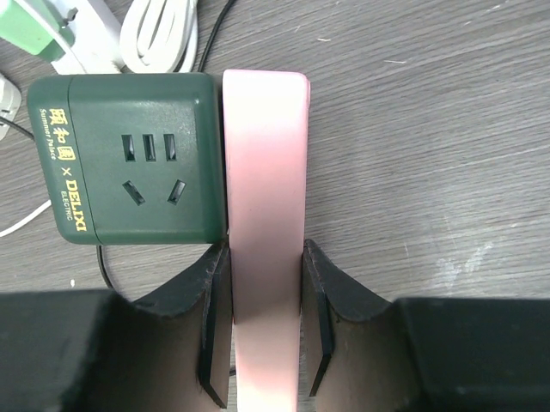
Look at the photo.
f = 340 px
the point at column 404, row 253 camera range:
21 cm.
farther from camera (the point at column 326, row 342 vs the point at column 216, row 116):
The point at column 216, row 116.
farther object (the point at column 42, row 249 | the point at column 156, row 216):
The point at column 42, row 249.
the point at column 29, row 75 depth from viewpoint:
28 cm.
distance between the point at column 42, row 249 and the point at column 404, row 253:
28 cm.
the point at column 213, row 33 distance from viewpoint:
23 cm.
